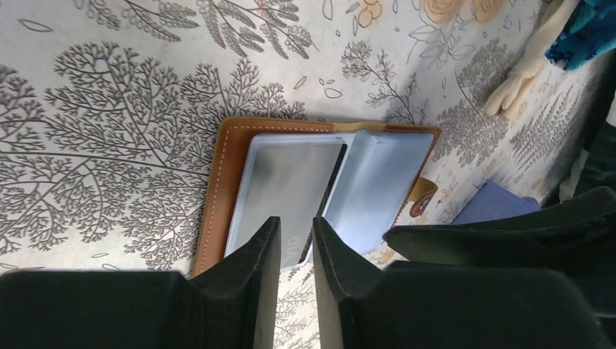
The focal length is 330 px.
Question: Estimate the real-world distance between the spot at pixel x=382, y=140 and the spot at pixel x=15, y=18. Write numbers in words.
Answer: Fifteen centimetres.

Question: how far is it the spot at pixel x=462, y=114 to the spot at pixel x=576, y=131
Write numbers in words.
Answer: Twenty-nine centimetres.

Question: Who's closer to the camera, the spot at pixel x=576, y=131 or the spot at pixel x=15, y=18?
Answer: The spot at pixel x=15, y=18.

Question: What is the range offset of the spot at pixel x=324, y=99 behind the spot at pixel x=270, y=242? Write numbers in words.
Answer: Five centimetres.

